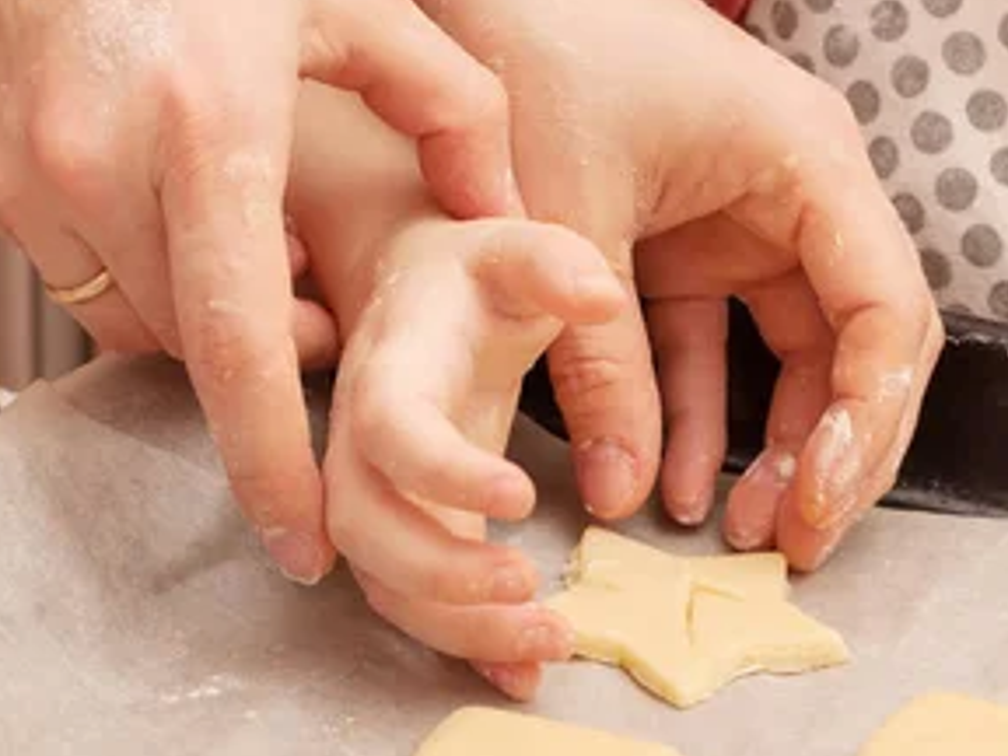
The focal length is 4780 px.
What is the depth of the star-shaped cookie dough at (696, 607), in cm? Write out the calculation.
Endpoints: (549, 605), (848, 649)
Physical span ≈ 5.8 cm
Span in pixels = √((848 - 549)² + (649 - 605)²) = 302 px
Distance from the camera = focal length · physical span / span in pixels = 4780 · 5.8 / 302 = 91.8 cm
